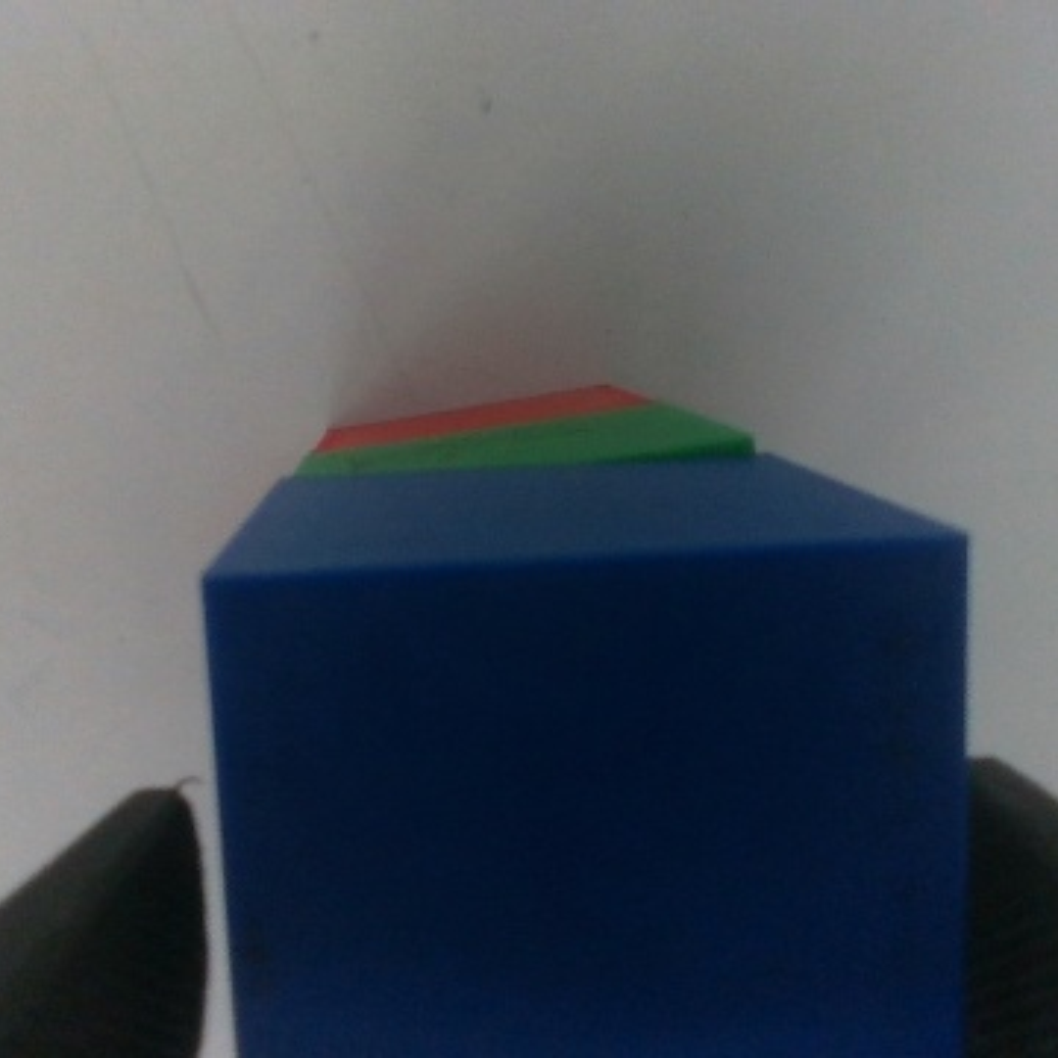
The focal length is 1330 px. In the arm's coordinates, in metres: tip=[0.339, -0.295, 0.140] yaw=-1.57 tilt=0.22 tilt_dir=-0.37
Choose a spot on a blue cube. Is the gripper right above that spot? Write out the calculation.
Blue cube: pixel (589, 768)
Where the gripper would land: (585, 855)
Offset right in the image: about -0.003 m
Offset up in the image: about 0.019 m
Image right, in the arm's axes = (cos(yaw), sin(yaw)) = (cos(-1.57), sin(-1.57)) = (0.001, -1.000)
Image up, in the arm's axes = (-sin(yaw), cos(yaw)) = (1.000, 0.001)
Move = offset right * image right + offset up * image up = -0.003 * (0.001, -1.000) + 0.019 * (1.000, 0.001) = (0.019, 0.003) m
Target = tip + move = (0.339, -0.295) + (0.019, 0.003) = (0.358, -0.292) m
Distance to move = sqrt(0.019^2 + 0.003^2) = 0.019 m
Lined up (within 0.02 m)? 0.019 < 0.02, so yes
